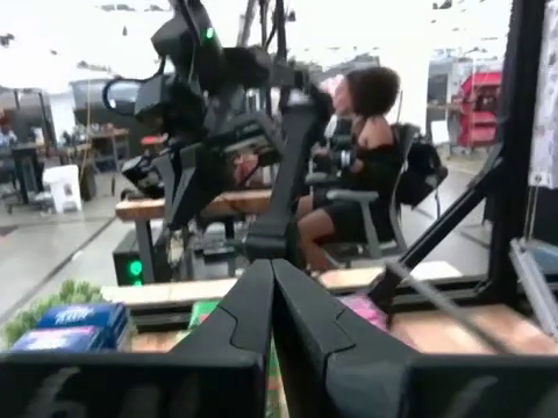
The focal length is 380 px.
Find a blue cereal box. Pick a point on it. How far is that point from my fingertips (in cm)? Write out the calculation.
Where the fingertips would meet: at (274, 277), depth ≈ 11.0 cm
Blue cereal box: at (80, 338), depth ≈ 30.6 cm
Forward = object depth - fingertip depth = 30.6 - 11.0 = 19.6 cm
Right of the fingertips ≈ -14.0 cm
Down from the fingertips ≈ 8.4 cm
Total distance = √(forward² + right² + down²) = √(19.6² + (-14.0)² + 8.4²) = 25.5 cm
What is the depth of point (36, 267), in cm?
322.8
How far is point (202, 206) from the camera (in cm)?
37.0
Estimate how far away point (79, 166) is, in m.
5.059
